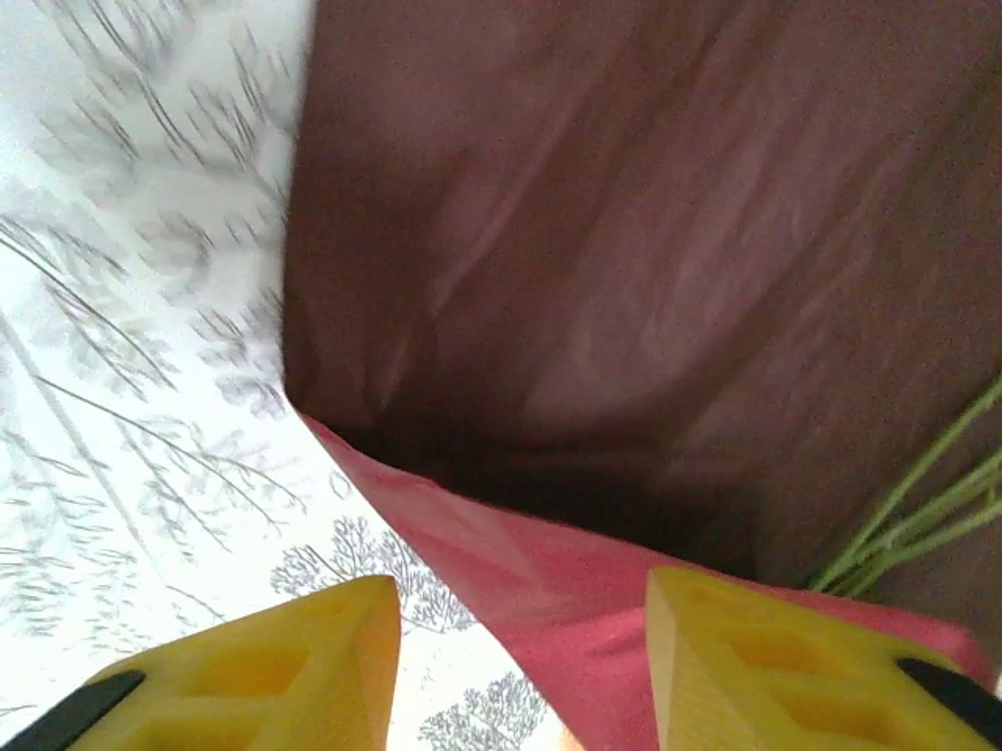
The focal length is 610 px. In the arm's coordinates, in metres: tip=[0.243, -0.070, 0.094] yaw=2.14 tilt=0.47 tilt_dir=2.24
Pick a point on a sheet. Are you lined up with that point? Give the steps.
Sheet: at (173, 501)
Spot straight below the gripper: (371, 397)
Gap right in the image: about -0.051 m
Gap up in the image: about -0.017 m
Image right, in the arm's axes = (cos(yaw), sin(yaw)) = (cos(2.14), sin(2.14)) = (-0.539, 0.842)
Image up, in the arm's axes = (-sin(yaw), cos(yaw)) = (-0.842, -0.539)
Move = gap right * image right + gap up * image up = -0.051 * (-0.539, 0.842) + (-0.017) * (-0.842, -0.539) = (0.042, -0.034) m
Target = tip + move = (0.243, -0.070) + (0.042, -0.034) = (0.285, -0.104) m
Length of the move = sqrt(0.042^2 + (-0.034)^2) = 0.054 m
Lined up (within 0.02 m)? 0.054 >= 0.02, so no
